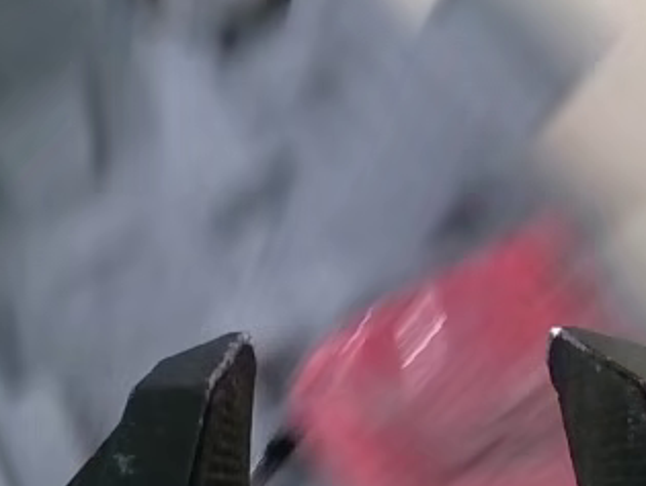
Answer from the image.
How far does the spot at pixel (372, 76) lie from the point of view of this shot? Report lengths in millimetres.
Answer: 200mm
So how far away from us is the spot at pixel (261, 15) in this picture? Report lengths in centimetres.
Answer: 21.6cm
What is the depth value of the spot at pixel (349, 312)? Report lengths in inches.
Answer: 6.7in
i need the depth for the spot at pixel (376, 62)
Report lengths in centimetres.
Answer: 20.1cm
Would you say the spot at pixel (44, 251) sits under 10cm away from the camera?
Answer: no
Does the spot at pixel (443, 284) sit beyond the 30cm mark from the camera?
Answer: no
